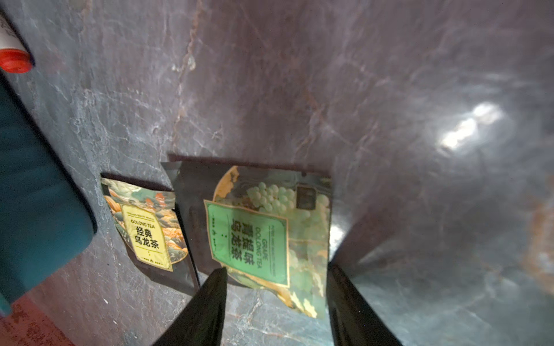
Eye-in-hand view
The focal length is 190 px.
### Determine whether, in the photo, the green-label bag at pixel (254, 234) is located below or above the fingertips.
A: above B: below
A

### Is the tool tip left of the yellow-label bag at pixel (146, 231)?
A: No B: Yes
A

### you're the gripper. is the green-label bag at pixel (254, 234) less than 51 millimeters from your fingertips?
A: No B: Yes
B

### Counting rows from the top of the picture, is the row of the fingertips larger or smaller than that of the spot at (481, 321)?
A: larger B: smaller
B

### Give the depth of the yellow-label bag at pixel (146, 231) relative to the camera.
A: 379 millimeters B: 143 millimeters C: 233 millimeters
B

